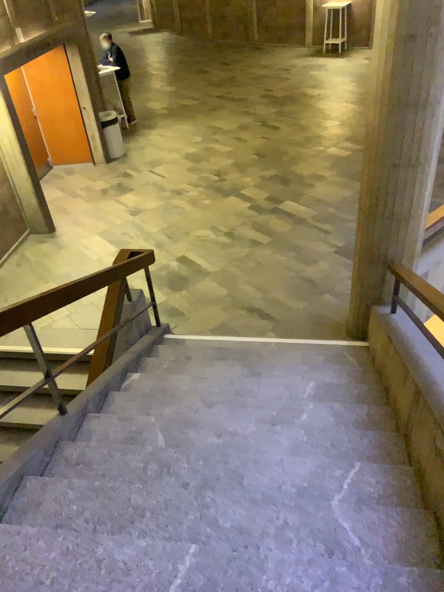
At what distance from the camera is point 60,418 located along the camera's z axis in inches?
114

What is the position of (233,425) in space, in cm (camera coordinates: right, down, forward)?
(8, 83, 300)

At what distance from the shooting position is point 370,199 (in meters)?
3.82

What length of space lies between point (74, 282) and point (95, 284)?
16cm

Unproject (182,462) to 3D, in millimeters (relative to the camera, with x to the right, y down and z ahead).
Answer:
(-202, 914, 2596)

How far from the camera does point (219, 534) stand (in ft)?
6.76

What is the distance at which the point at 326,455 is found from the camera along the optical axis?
8.63 feet

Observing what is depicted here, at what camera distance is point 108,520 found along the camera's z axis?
7.05 feet

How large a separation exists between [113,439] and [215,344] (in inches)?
69.9

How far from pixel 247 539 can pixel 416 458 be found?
1028 mm

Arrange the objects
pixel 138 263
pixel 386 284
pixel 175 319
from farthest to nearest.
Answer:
pixel 175 319 > pixel 386 284 > pixel 138 263

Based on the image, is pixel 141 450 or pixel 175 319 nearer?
pixel 141 450

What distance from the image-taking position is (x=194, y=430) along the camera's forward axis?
2951mm

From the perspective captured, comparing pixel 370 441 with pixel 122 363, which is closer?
pixel 370 441

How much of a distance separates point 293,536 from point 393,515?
1.58ft

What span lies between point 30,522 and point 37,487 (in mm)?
247

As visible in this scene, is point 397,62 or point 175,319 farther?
point 175,319

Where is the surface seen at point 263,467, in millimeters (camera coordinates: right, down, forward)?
(220, 917, 2537)

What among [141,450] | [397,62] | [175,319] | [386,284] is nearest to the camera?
[141,450]

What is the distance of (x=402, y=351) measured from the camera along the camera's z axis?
3111 millimetres

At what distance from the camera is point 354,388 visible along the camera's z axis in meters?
3.53

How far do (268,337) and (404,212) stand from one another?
1.71 meters

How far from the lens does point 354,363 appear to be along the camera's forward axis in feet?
13.2
